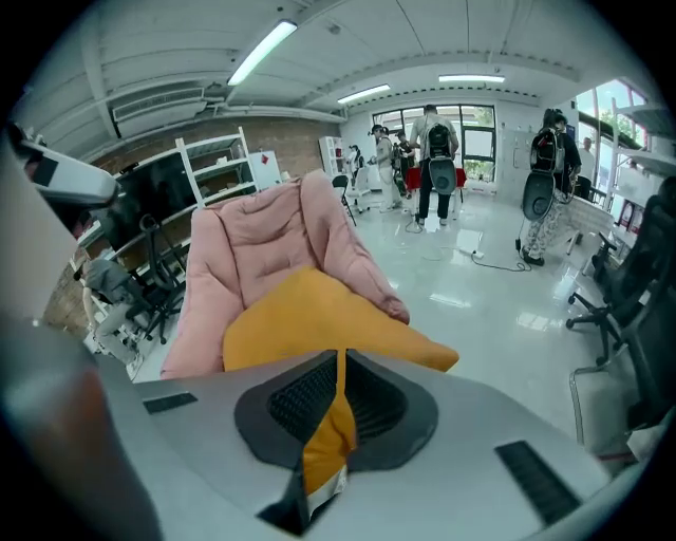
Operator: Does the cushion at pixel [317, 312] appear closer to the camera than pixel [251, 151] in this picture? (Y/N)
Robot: Y
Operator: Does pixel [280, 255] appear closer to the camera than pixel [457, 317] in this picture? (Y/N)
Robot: Y
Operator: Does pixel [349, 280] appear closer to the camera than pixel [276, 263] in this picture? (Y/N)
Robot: Y
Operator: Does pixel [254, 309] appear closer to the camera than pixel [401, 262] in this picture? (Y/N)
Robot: Y
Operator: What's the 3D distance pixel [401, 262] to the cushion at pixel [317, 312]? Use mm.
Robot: 1341 millimeters
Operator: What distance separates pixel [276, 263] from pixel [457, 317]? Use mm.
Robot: 1093 millimeters
